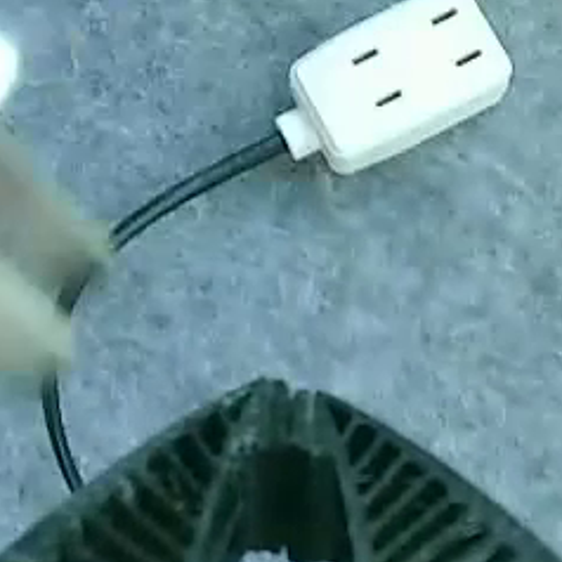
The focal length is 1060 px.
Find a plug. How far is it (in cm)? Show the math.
Location: (416, 67)
Endpoints: (285, 137), (492, 29)
Size in the image = sqrt((492 - 285)**2 + (137 - 29)**2) = 233 px
True size ~ 5.7 cm
Distance = focal length * true size / size in the image = 1060 * 5.7 / 233 = 25.9 cm
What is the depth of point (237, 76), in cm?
27.3
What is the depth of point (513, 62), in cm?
27.9
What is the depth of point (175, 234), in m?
0.265
